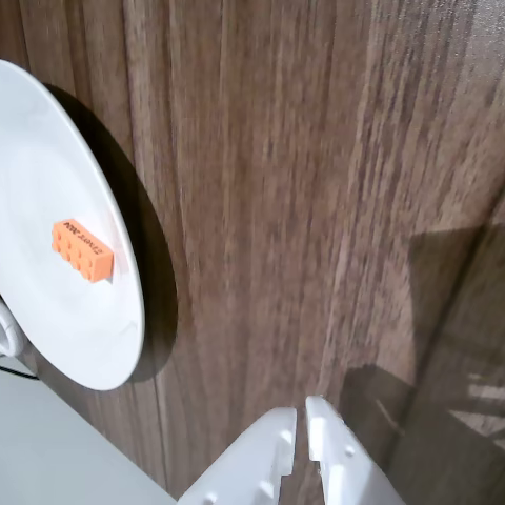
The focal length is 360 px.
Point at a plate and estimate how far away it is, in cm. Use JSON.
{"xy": [14, 137], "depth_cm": 21.3}
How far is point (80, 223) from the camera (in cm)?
20.4
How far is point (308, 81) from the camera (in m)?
0.109
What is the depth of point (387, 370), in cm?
12.4
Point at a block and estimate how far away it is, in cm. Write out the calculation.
Pixel: (83, 250)
Opposite edges: (52, 227), (112, 275)
Apparent size = √((112 − 52)² + (275 − 227)²) = 77 px
Physical size ≈ 4.2 cm
Depth = focal length × physical size / apparent size = 360 × 4.2 / 77 = 19.6 cm
